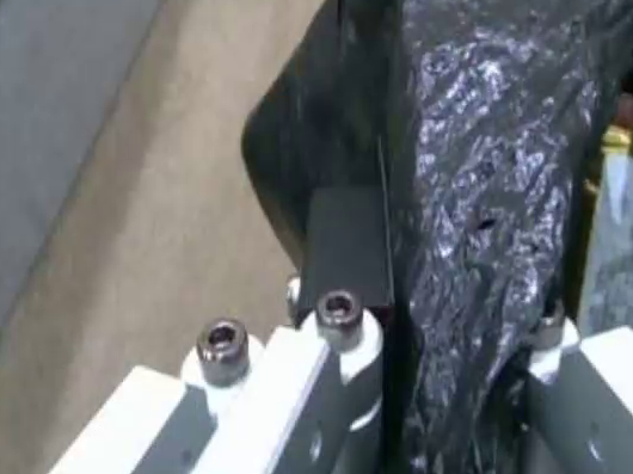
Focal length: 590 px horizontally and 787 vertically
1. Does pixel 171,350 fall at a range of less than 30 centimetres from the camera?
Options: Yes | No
No
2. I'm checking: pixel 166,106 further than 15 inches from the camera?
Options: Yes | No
Yes
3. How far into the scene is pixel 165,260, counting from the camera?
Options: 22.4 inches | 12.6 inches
22.4 inches
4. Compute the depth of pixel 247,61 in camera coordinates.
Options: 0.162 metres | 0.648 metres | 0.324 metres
0.648 metres
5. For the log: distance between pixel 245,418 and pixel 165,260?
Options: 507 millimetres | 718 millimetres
507 millimetres
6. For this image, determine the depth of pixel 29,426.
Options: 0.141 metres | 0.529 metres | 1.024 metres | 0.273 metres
0.529 metres
